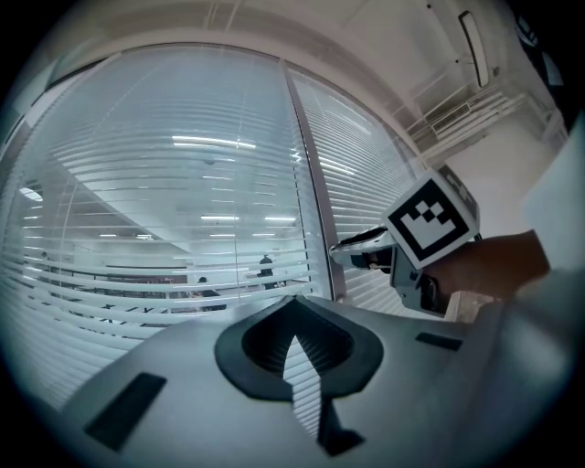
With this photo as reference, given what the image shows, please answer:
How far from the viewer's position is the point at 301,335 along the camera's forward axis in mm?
95

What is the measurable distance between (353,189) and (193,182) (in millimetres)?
371

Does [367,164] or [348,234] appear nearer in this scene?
[348,234]

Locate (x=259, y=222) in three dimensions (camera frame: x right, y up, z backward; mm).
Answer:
(-56, 17, -222)

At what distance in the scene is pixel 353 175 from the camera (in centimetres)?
38.0

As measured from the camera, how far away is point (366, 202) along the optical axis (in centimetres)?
37.0

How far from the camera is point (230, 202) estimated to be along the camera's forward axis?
0.679 feet

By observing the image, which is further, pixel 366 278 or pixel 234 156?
pixel 366 278

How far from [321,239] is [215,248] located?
18.3cm

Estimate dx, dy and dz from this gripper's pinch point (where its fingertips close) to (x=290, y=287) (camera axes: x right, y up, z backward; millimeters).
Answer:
(-13, -35, -105)

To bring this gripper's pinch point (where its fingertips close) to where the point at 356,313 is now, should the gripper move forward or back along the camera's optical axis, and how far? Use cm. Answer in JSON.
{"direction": "back", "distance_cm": 3.8}

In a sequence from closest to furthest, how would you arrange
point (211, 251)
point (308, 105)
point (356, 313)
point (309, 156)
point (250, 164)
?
point (356, 313) → point (211, 251) → point (250, 164) → point (309, 156) → point (308, 105)

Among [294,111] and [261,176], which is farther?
[294,111]

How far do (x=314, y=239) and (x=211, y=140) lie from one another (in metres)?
0.28

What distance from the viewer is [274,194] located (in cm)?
24.5

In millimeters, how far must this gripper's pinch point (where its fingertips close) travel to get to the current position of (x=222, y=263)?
132

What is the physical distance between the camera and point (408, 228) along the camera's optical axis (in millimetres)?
101

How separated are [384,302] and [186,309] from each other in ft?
1.41

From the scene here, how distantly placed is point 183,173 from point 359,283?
406 mm

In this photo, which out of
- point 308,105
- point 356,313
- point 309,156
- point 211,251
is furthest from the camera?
point 308,105

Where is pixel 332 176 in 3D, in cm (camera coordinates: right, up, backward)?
(9.8, 14.2, -32.9)

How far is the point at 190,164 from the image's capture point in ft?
0.62

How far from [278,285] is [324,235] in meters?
0.13

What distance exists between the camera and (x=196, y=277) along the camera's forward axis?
0.16m

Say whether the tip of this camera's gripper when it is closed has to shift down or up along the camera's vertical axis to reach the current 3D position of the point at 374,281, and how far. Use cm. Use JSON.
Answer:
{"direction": "down", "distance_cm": 6.9}

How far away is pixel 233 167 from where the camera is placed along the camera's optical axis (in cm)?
22.2

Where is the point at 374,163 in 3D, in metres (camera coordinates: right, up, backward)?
(0.334, 0.289, -0.488)
